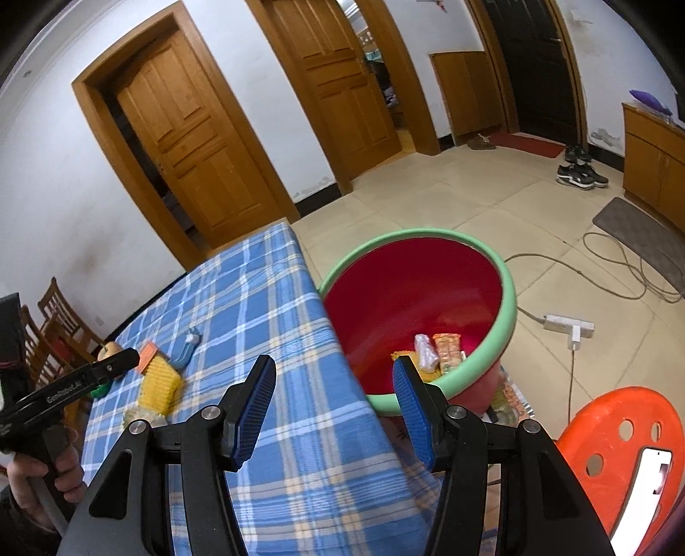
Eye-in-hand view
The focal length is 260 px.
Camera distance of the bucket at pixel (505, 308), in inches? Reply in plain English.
In camera coordinates, the bucket at pixel (505, 308) has a depth of 7.6 inches.

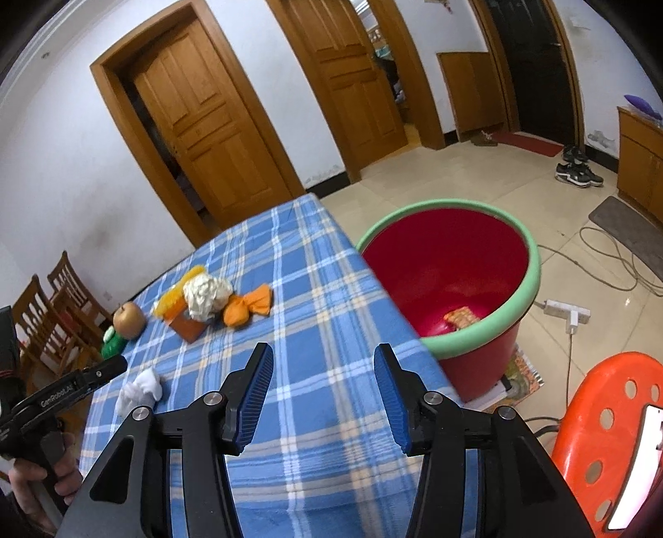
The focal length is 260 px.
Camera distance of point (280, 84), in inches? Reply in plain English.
In camera coordinates, point (280, 84) has a depth of 52.6 inches.

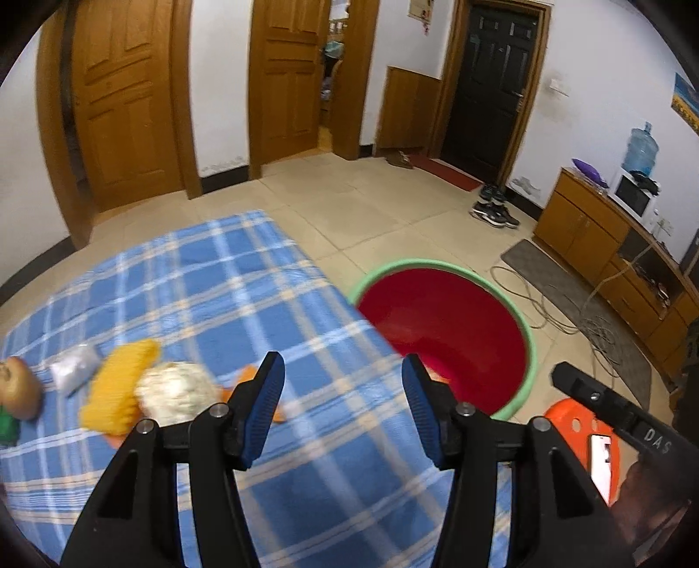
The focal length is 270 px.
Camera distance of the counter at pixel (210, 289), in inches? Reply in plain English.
In camera coordinates, the counter at pixel (210, 289) has a depth of 10.7 inches.

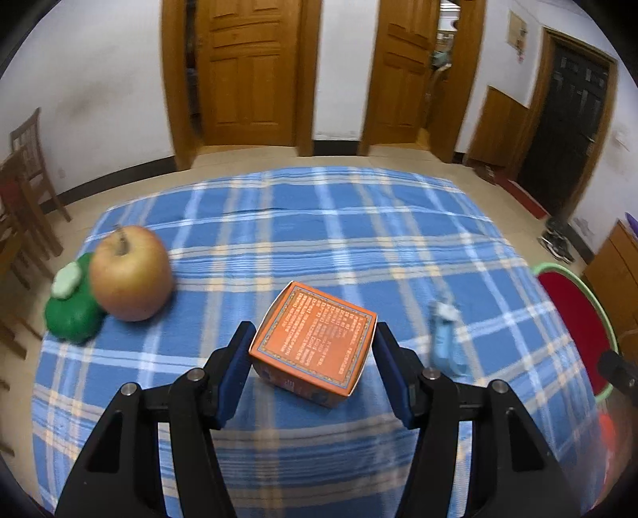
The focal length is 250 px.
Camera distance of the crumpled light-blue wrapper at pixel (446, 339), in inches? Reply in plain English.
In camera coordinates, the crumpled light-blue wrapper at pixel (446, 339) has a depth of 6.1 inches.

